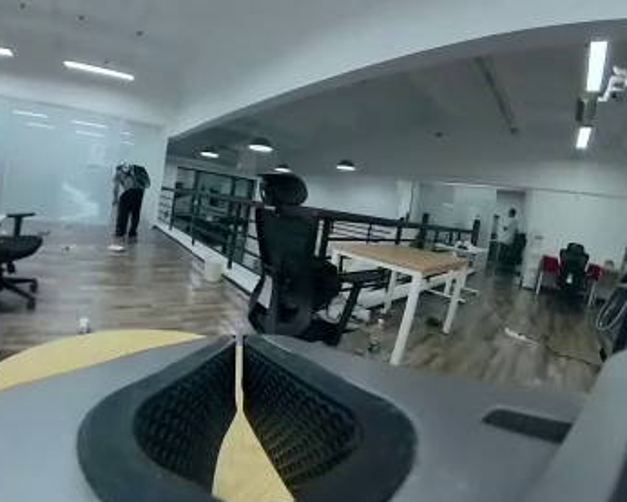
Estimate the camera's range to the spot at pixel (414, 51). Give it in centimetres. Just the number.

158

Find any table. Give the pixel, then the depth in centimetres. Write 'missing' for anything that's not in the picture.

(19, 374), 27 centimeters

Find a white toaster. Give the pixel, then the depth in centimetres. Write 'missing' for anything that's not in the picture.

missing

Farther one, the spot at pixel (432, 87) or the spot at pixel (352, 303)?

spot at pixel (432, 87)

